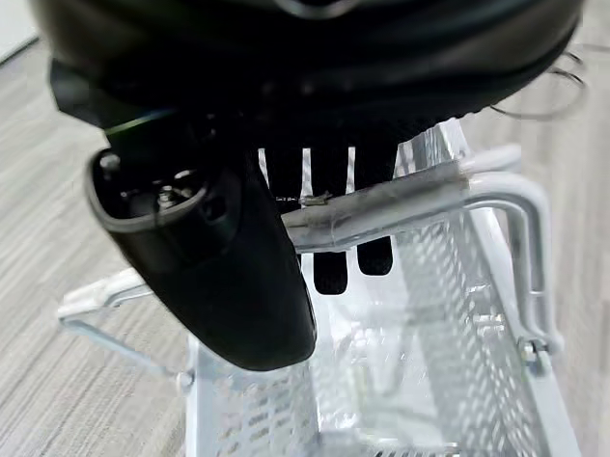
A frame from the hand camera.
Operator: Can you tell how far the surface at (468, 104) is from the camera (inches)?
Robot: 2.2
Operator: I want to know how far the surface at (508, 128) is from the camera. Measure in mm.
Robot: 806
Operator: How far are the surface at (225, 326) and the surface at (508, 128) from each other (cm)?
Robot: 97.8
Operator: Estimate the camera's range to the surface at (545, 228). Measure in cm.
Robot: 9.0
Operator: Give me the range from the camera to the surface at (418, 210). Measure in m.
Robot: 0.087
